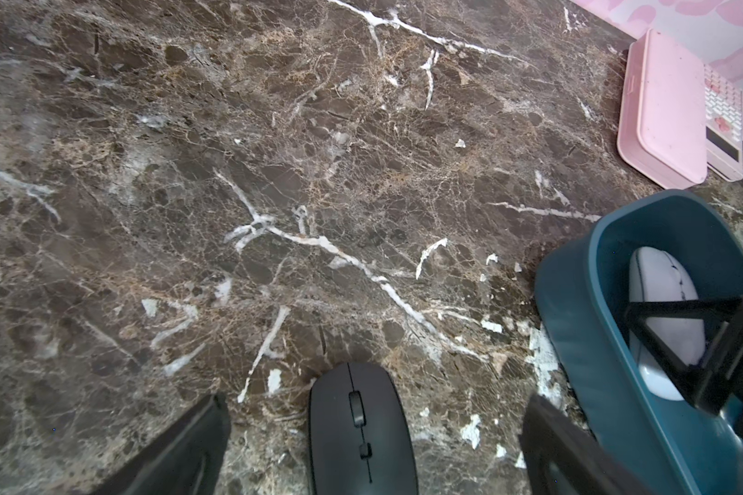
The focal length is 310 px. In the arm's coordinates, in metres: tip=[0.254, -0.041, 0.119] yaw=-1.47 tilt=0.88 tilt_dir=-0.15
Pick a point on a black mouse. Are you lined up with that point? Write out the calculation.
Black mouse: at (363, 467)
Where the gripper would land if it went straight down: (328, 390)
Gap right in the image ≈ 0.019 m
Gap up in the image ≈ -0.034 m
Image right, in the arm's axes = (cos(yaw), sin(yaw)) = (cos(-1.47), sin(-1.47)) = (0.101, -0.995)
Image up, in the arm's axes = (-sin(yaw), cos(yaw)) = (0.995, 0.101)
Move = gap right · image right + gap up · image up = 0.019 · (0.101, -0.995) + (-0.034) · (0.995, 0.101) = (-0.032, -0.022) m
New position = tip + move = (0.254, -0.041) + (-0.032, -0.022) = (0.222, -0.063) m
Distance to move = √((-0.032)² + (-0.022)²) = 0.039 m
Lined up (within 0.02 m)? 0.039 ≥ 0.02, so no
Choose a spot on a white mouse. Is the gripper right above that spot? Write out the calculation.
White mouse: at (659, 276)
Where the gripper would land if it went straight down: (328, 390)
Gap right in the image ≈ 0.255 m
Gap up in the image ≈ 0.073 m
Image right, in the arm's axes = (cos(yaw), sin(yaw)) = (cos(-1.47), sin(-1.47)) = (0.101, -0.995)
Image up, in the arm's axes = (-sin(yaw), cos(yaw)) = (0.995, 0.101)
Move = gap right · image right + gap up · image up = 0.255 · (0.101, -0.995) + 0.073 · (0.995, 0.101) = (0.098, -0.246) m
New position = tip + move = (0.254, -0.041) + (0.098, -0.246) = (0.352, -0.287) m
Distance to move = √(0.098² + (-0.246)²) = 0.265 m
Lined up (within 0.02 m)? 0.265 ≥ 0.02, so no
